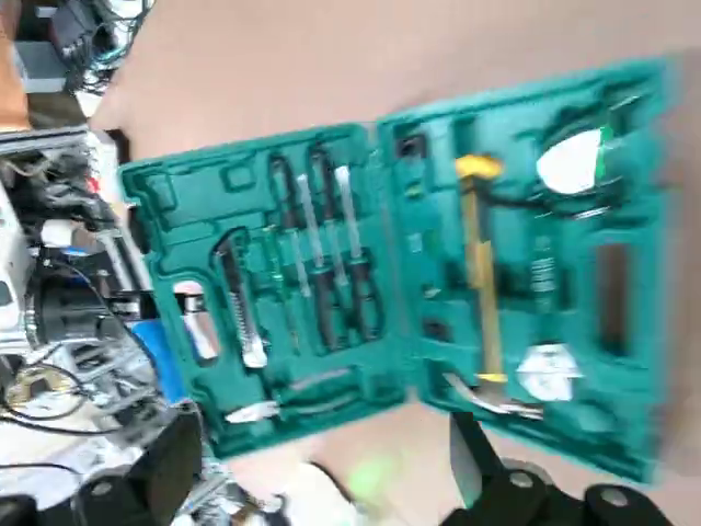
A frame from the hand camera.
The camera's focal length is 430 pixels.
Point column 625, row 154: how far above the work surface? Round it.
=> approximately 4 cm
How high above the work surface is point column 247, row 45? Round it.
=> approximately 0 cm
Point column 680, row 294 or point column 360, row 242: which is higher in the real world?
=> point column 360, row 242
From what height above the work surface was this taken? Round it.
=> approximately 39 cm
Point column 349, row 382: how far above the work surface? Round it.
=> approximately 11 cm
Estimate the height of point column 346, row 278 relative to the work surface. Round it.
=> approximately 9 cm
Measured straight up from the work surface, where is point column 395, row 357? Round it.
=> approximately 5 cm
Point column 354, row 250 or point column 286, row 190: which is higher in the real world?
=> point column 286, row 190
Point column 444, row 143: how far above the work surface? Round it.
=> approximately 3 cm
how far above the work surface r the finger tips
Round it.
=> approximately 31 cm
